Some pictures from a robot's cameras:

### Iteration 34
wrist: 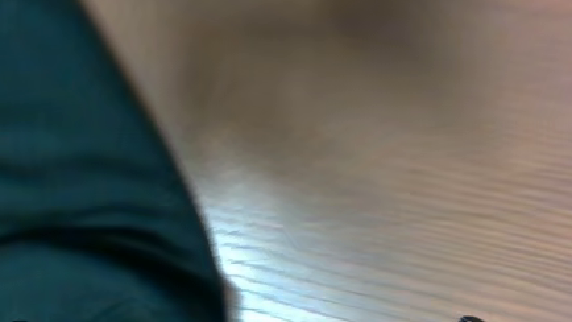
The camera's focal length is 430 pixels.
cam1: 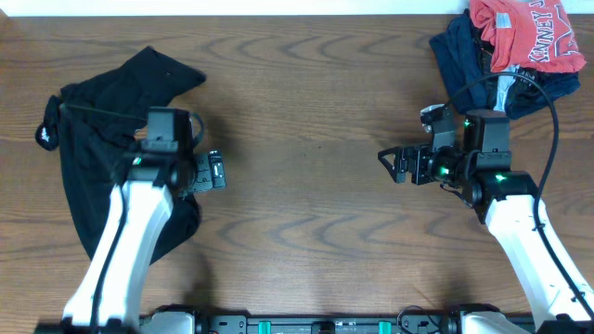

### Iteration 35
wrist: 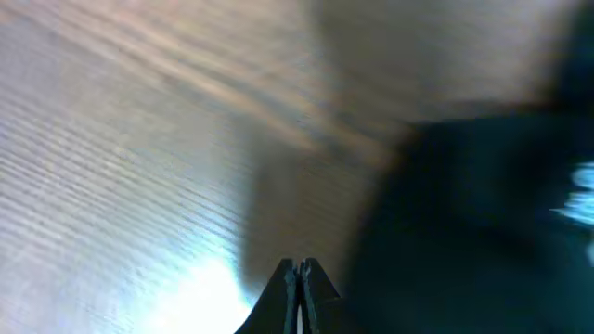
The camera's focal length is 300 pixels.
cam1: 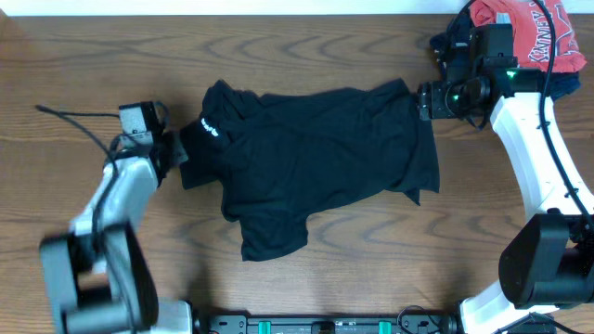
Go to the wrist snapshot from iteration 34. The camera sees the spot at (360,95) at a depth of 0.20 m.
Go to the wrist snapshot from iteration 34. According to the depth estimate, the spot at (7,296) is 0.20 m from the camera.
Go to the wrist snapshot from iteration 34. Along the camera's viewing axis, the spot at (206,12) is 0.20 m out.
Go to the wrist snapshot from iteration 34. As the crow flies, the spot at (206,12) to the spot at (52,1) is 0.07 m.
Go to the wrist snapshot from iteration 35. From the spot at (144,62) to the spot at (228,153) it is 0.06 m.
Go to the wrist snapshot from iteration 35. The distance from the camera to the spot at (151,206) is 0.14 m.
